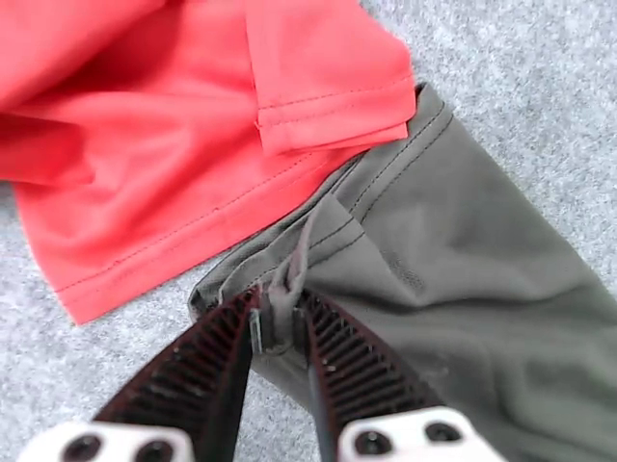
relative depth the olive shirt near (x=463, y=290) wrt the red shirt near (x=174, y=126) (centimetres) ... 3.2
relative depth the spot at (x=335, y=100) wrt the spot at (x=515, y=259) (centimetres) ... -3.3
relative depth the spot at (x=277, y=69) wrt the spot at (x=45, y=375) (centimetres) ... -4.8
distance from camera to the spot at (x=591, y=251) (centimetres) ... 21.5
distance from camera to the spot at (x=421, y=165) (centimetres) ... 18.0
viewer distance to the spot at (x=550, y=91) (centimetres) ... 19.7
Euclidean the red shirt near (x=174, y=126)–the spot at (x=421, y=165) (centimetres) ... 9.8
